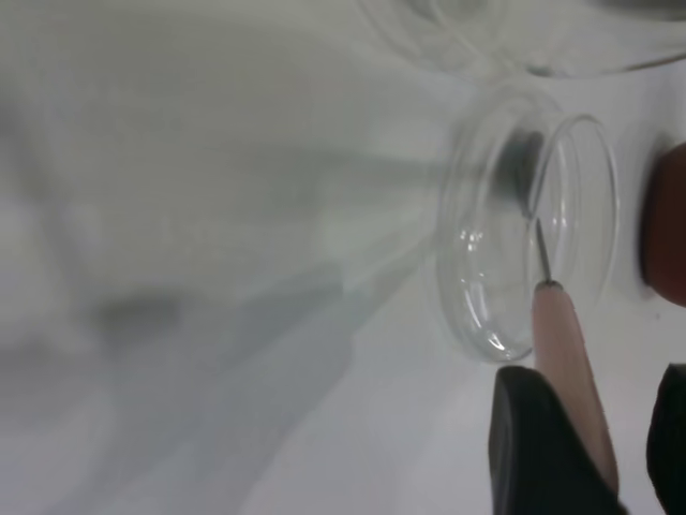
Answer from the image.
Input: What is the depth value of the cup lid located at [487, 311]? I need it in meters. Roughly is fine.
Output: 0.23 m.
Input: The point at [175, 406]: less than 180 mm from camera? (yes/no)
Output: Yes.
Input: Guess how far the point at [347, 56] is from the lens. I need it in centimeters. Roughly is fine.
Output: 16 cm.
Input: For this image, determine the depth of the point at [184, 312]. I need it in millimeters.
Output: 130 mm.
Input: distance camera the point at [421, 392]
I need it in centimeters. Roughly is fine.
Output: 20 cm.
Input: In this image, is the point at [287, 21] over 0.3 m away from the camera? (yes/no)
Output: No.
